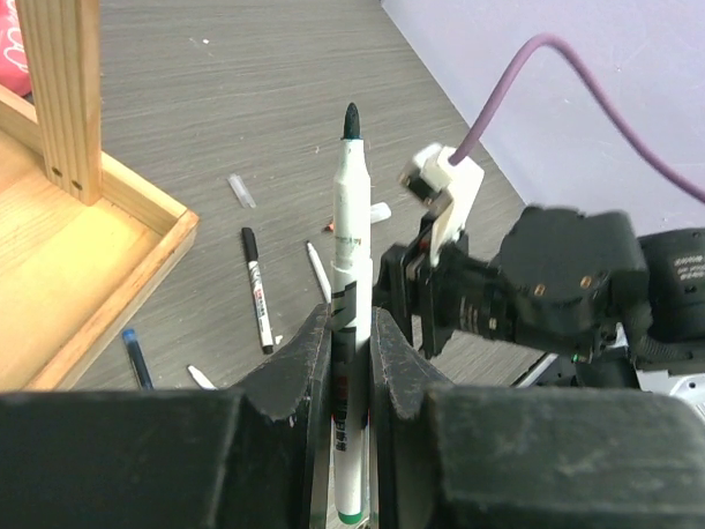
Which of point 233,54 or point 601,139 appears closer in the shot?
point 233,54

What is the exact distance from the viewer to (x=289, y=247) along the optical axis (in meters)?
0.522

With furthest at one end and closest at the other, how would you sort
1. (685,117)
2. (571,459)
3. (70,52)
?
(685,117) > (70,52) > (571,459)

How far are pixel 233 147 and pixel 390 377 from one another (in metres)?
0.514

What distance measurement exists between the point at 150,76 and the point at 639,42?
65.4cm

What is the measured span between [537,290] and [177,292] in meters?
0.339

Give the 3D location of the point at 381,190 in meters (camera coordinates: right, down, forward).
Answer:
(0.040, -0.103, 0.630)

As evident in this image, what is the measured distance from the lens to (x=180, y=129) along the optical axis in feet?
1.729

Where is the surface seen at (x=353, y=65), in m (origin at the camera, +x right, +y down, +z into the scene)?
(0.002, -0.322, 0.730)

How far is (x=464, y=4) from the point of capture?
30.84 inches

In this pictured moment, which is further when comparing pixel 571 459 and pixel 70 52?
pixel 70 52

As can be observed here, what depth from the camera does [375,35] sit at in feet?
2.620

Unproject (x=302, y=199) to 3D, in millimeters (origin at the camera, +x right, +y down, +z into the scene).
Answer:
(-61, -81, 562)

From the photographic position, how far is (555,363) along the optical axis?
2.028ft

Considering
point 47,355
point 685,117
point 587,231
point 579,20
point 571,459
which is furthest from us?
point 579,20

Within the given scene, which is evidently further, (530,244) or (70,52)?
(70,52)

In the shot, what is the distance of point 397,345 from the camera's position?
10.6 centimetres

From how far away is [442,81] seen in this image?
83.7 cm

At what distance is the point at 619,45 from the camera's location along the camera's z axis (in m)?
0.641

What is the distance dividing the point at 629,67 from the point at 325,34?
1.511ft

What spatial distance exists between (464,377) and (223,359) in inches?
11.39

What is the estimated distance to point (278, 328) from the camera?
47.2 centimetres

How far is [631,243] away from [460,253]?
0.126m
